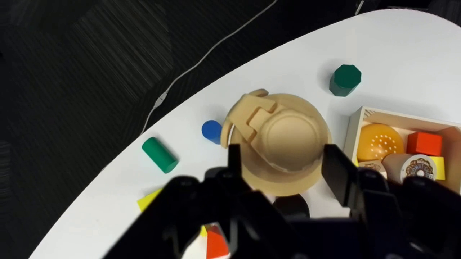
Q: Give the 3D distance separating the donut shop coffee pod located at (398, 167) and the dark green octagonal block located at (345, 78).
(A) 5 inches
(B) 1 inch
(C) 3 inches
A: A
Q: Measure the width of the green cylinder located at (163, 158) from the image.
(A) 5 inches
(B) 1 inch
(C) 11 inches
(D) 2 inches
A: B
